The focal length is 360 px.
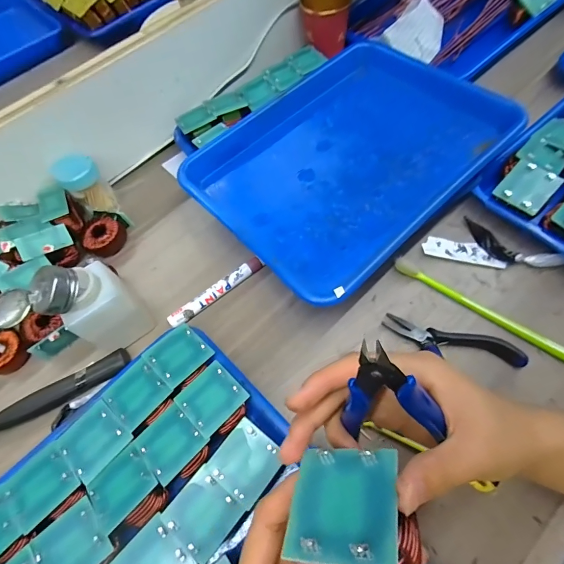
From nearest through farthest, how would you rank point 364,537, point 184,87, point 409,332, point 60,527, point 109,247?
point 364,537 → point 60,527 → point 409,332 → point 109,247 → point 184,87

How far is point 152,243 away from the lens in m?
0.434

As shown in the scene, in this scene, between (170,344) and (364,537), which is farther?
(170,344)

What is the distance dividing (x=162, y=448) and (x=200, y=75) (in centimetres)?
46.2

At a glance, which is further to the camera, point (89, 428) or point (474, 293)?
point (474, 293)

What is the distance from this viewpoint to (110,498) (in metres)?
0.268

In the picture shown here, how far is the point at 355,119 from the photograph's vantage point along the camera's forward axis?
46.0cm

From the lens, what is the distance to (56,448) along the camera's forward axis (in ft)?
0.933

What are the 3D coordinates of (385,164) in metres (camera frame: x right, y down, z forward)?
(0.121, -0.137, 0.416)

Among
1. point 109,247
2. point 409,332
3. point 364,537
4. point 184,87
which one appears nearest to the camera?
point 364,537

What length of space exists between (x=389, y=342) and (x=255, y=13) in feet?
1.524

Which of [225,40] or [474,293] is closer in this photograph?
[474,293]

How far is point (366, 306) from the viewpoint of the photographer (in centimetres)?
36.9

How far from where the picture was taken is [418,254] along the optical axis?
15.09 inches

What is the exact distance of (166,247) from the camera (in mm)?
432

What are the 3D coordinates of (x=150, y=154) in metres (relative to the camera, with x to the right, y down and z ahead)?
(-0.181, -0.176, 0.489)

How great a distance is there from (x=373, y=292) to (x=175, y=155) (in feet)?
1.076

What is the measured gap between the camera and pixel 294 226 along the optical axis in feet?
1.264

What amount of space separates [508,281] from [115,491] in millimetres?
403

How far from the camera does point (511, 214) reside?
0.371m

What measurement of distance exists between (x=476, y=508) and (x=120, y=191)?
51.3cm

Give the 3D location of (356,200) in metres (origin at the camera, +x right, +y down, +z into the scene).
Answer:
(0.082, -0.090, 0.394)

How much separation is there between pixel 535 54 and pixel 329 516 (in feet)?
2.343
